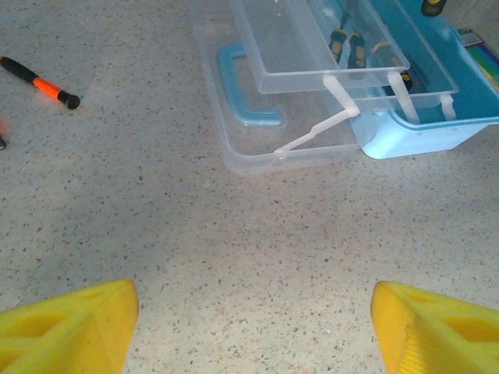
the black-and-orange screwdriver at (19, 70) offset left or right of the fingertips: 0.25 m to the left
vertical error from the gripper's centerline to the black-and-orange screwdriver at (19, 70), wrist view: 0.04 m up
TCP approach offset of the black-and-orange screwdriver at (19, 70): 0.26 m
